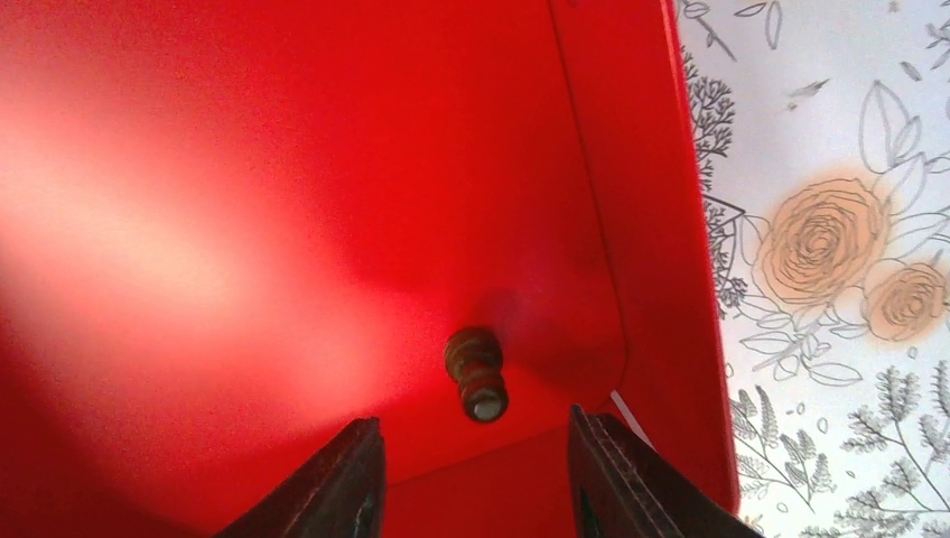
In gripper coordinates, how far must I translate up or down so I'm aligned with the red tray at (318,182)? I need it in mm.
up 42
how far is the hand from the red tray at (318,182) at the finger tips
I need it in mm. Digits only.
70
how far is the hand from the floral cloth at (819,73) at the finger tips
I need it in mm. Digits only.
124
